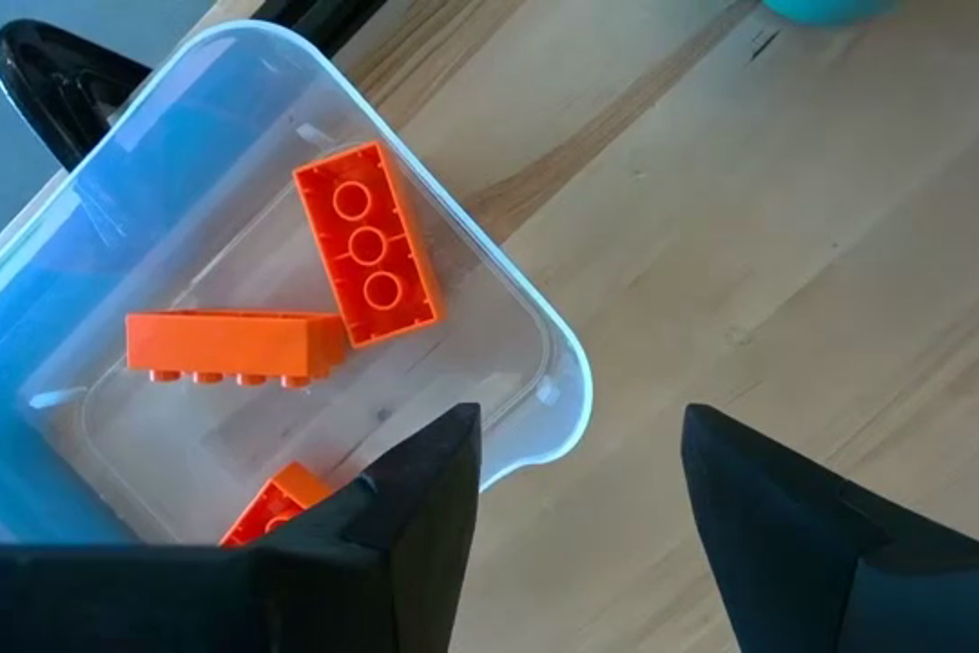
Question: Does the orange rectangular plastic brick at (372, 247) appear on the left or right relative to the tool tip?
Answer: Left for the orange rectangular plastic brick at (372, 247).

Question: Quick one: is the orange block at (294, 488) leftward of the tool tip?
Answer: yes

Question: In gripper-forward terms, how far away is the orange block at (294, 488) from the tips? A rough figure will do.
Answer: Something like 3 inches.

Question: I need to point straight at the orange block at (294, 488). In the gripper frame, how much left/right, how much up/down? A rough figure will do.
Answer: Shift 4 inches left and 3 inches down.

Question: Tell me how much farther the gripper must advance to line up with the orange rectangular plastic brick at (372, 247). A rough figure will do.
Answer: 4 inches ahead.

